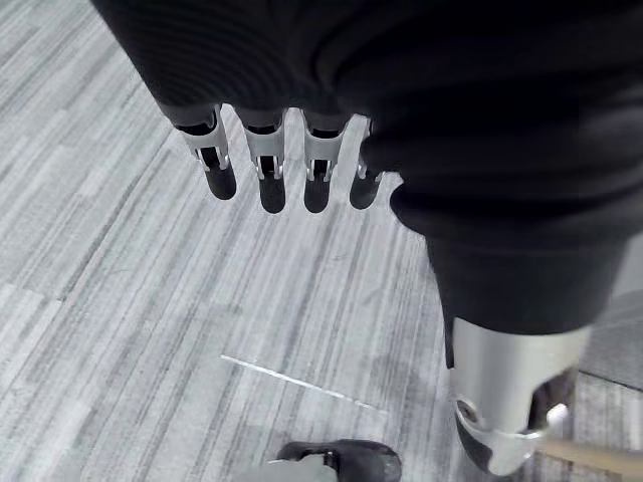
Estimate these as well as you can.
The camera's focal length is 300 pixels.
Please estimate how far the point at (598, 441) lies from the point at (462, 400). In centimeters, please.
64.5cm
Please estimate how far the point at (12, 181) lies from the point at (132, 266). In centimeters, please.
36.9cm
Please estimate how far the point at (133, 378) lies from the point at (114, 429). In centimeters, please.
7.8cm
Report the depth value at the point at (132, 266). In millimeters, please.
599mm
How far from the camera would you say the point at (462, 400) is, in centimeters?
11.5cm
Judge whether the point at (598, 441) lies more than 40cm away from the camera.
yes
